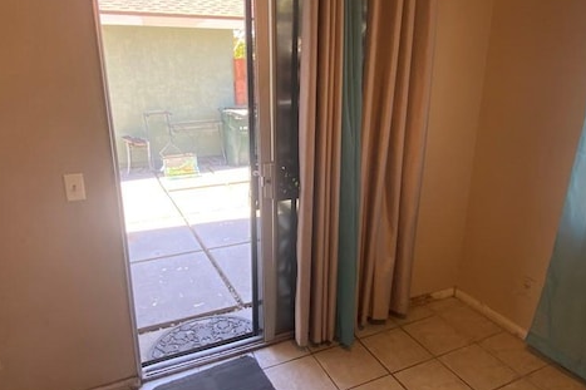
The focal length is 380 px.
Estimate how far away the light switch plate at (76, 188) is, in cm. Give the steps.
Edges: (75, 173), (75, 201)
Real size ≈ 11.5 cm
Size in pixels = 201 - 173 = 28 px
Distance = focal length * real size / size in pixels = 380 * 11.5 / 28 = 156.1 cm
